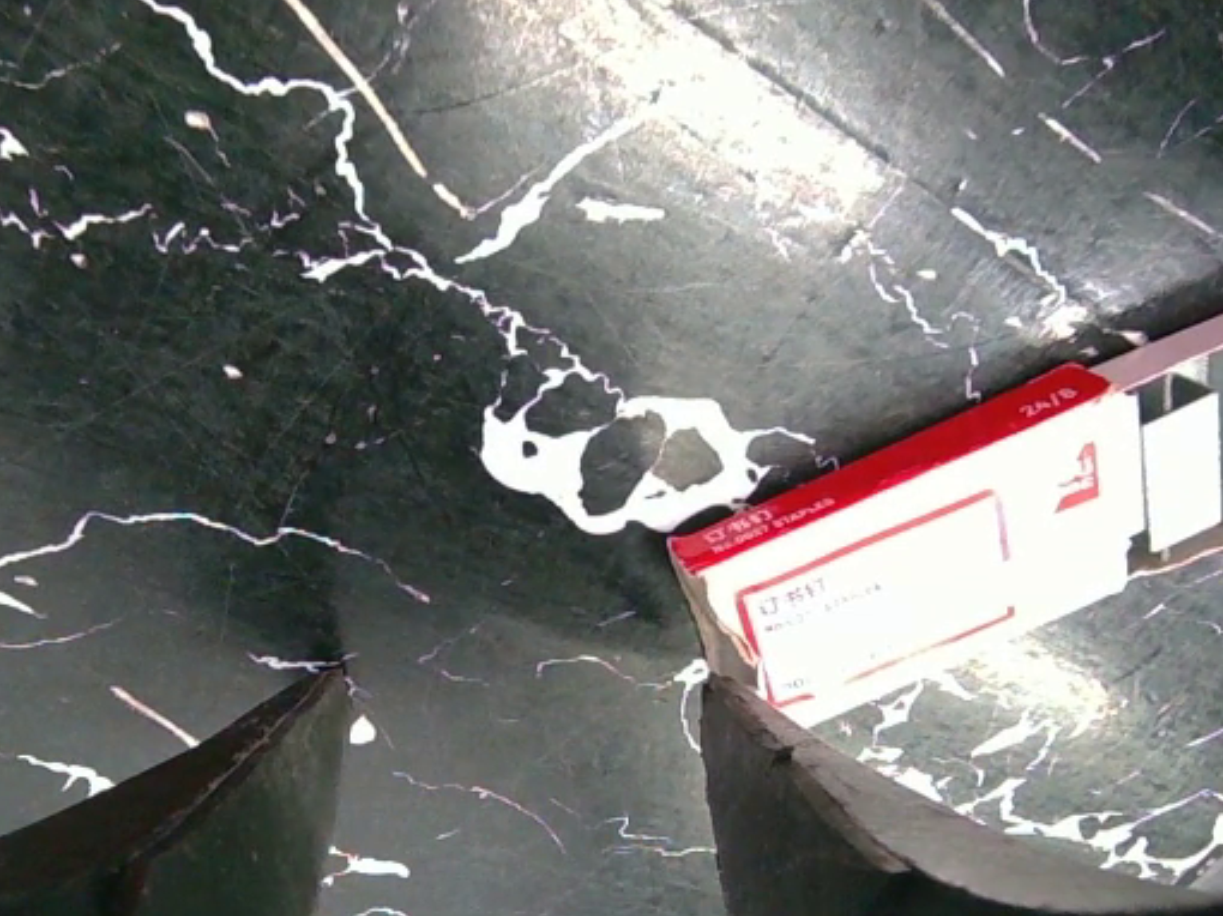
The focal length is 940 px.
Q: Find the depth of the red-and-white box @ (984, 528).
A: 14.2 cm.
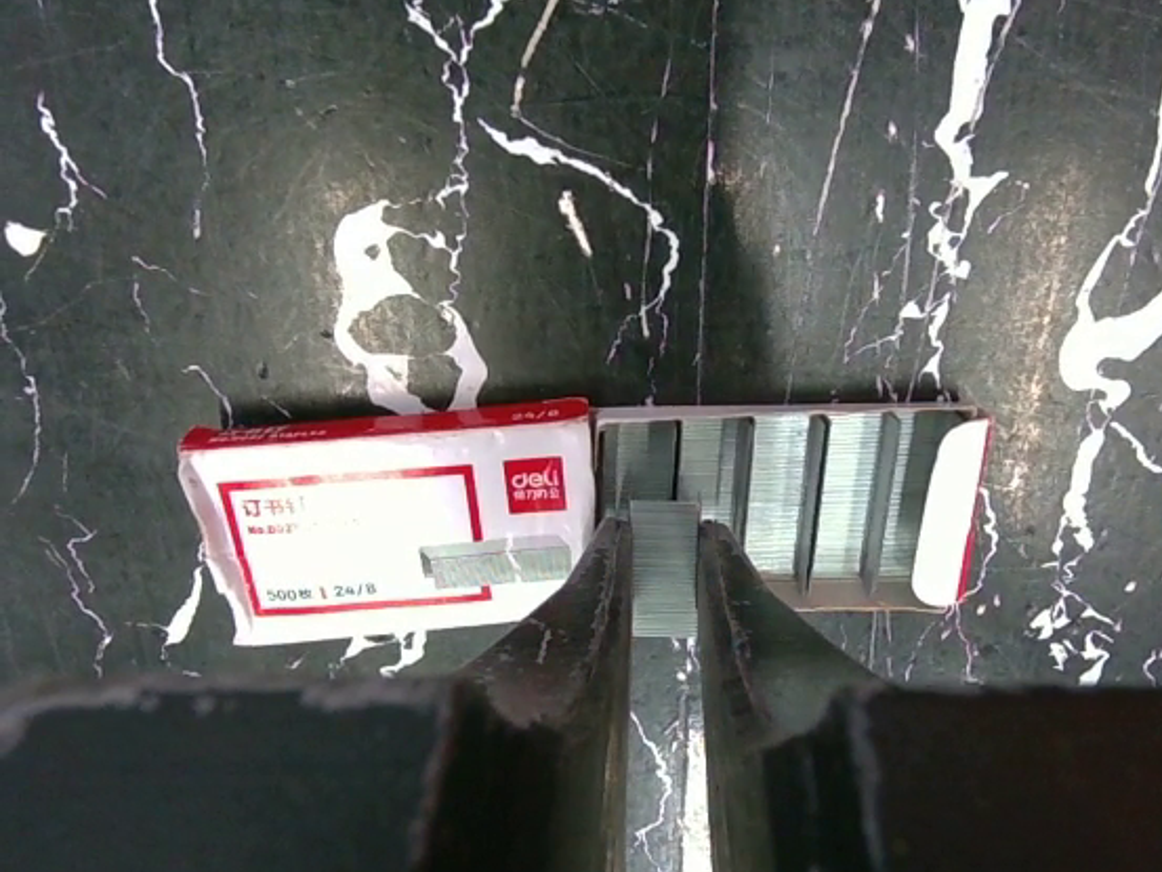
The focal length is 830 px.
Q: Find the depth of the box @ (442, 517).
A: 14.4 cm.
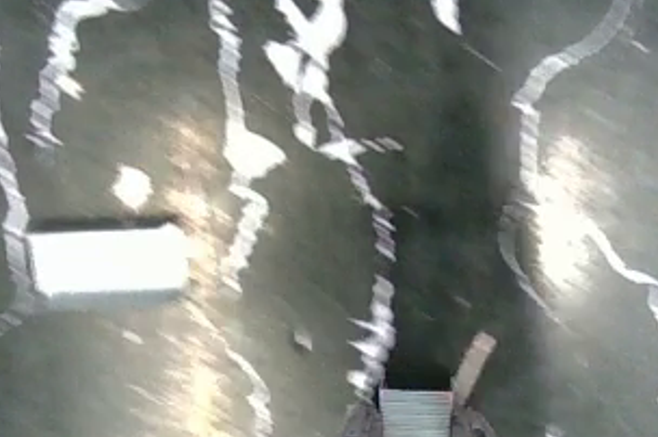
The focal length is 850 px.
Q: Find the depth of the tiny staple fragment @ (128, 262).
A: 14.4 cm.
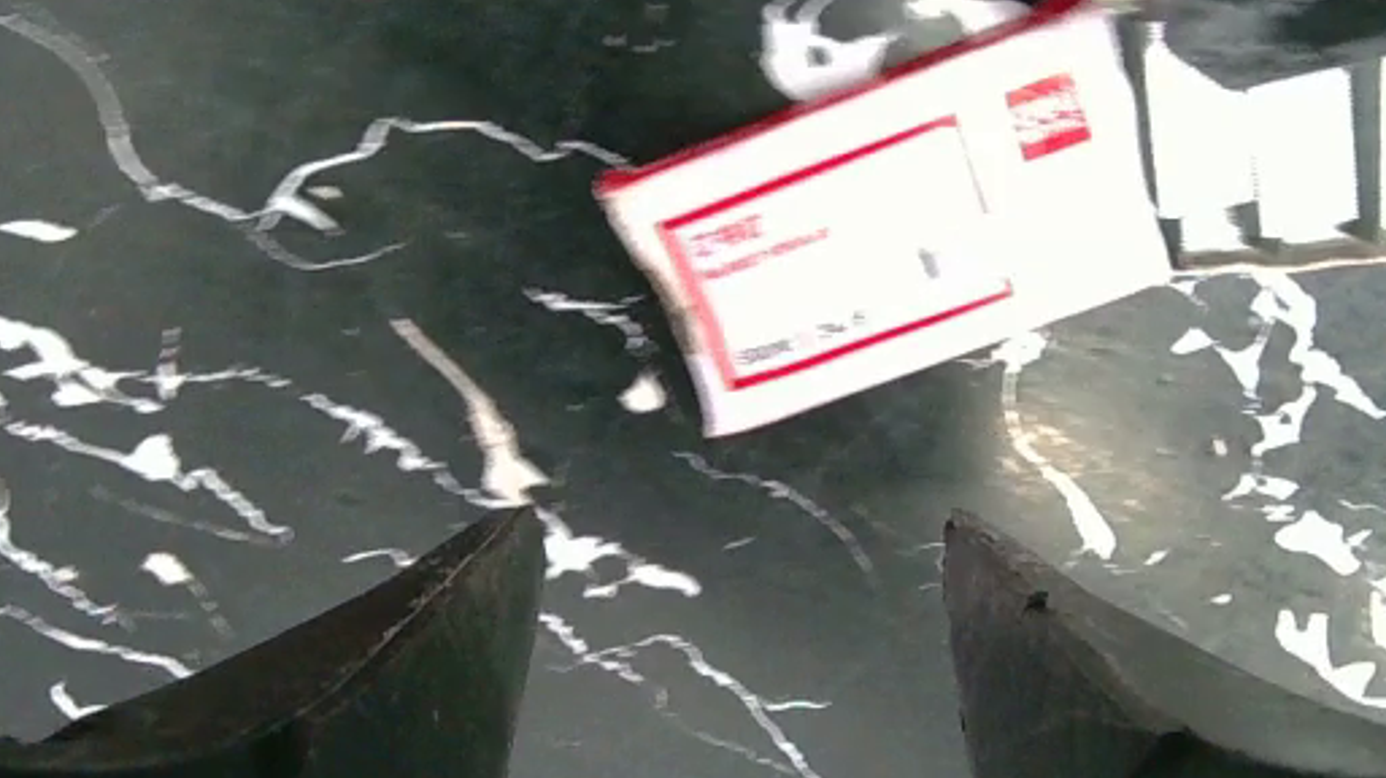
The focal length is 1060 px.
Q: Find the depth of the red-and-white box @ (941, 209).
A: 14.0 cm.
